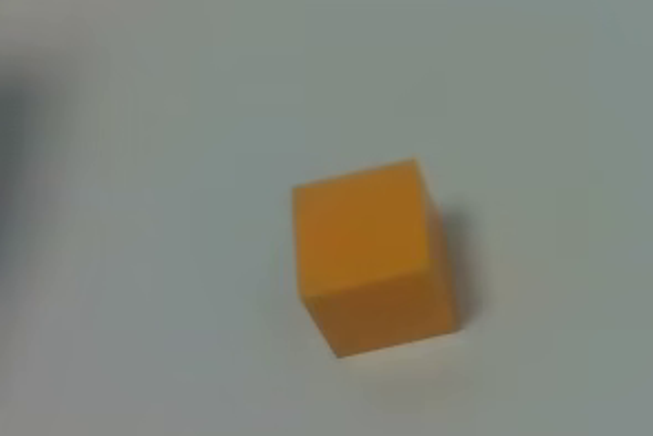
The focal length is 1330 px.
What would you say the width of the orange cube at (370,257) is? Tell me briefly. The estimated width of the orange cube at (370,257) is 4.2 cm.
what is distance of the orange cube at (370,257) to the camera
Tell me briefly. In camera coordinates, the orange cube at (370,257) has a depth of 38.1 cm.
